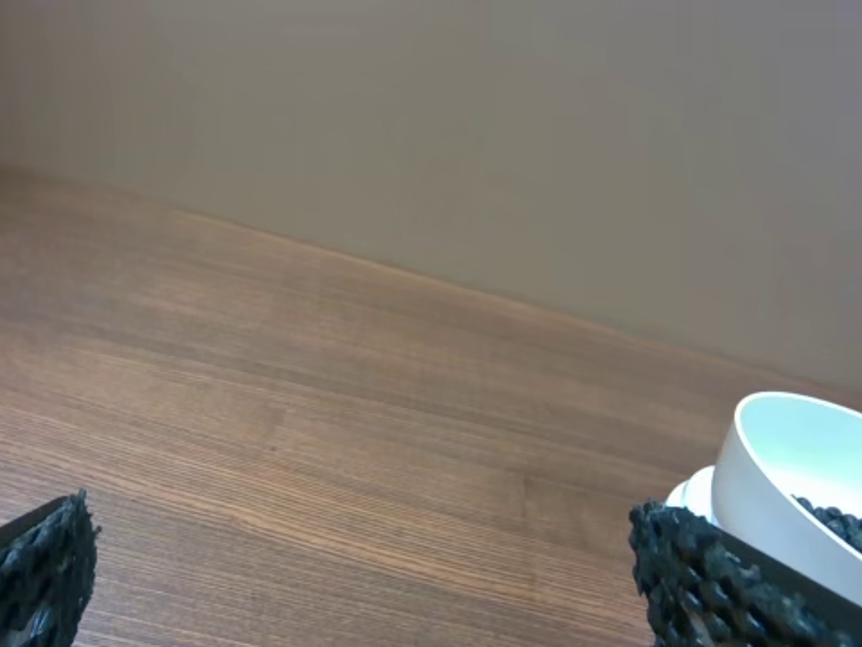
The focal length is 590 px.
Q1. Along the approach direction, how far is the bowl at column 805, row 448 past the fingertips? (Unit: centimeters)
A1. 21.0

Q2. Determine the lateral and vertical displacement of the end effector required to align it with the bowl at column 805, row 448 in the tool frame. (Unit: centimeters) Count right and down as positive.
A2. 25.7, 14.8

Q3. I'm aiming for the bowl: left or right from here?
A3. right

